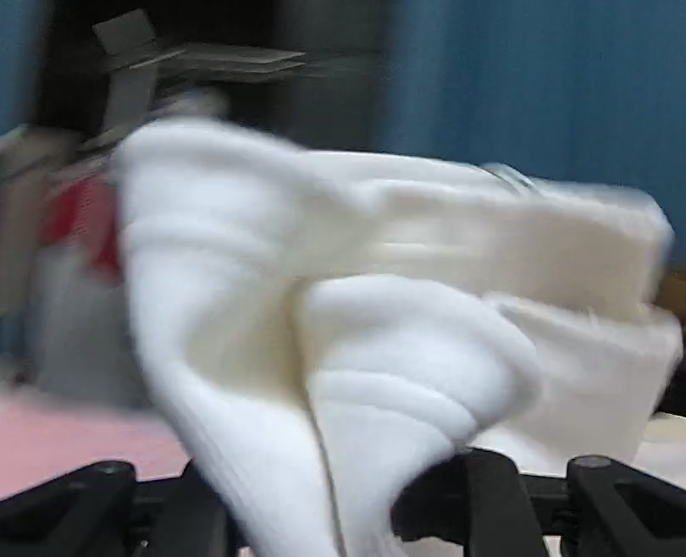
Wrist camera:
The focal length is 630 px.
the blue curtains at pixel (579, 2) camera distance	1.66 metres
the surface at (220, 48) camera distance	1.94 metres
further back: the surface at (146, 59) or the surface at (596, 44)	the surface at (596, 44)
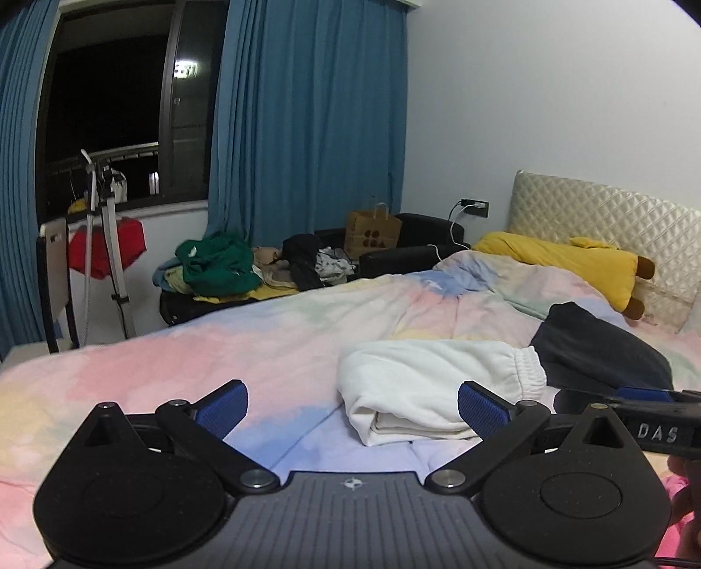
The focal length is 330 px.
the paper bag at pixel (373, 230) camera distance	2.04 metres
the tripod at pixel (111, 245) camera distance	1.10 metres
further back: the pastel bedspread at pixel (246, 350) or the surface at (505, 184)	the surface at (505, 184)
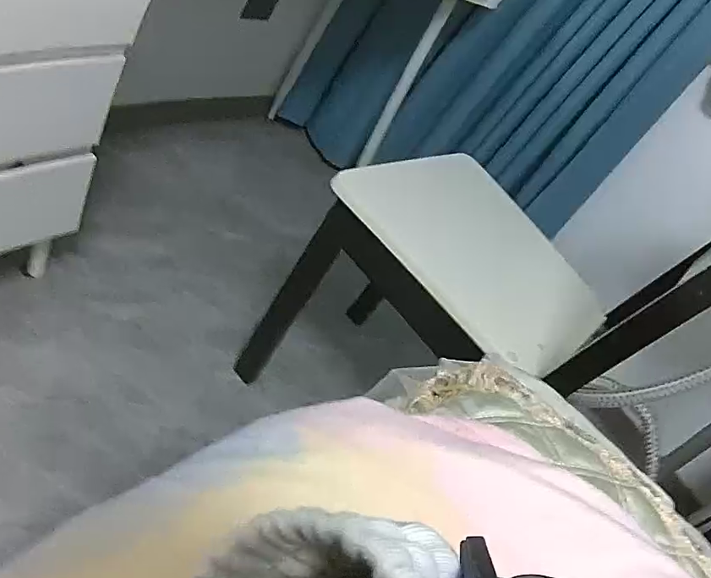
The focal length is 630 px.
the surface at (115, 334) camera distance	1.05 metres
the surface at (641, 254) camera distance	1.38 metres
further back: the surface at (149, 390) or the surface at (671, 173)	the surface at (671, 173)
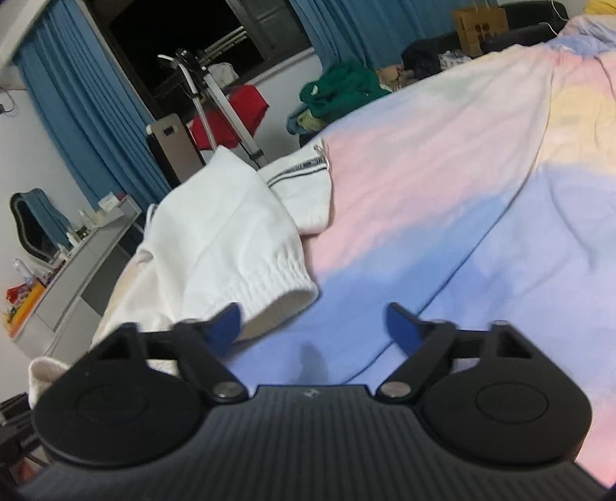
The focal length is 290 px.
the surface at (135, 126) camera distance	1.51 metres
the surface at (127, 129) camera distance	1.51 metres
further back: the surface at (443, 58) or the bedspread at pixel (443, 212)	the surface at (443, 58)
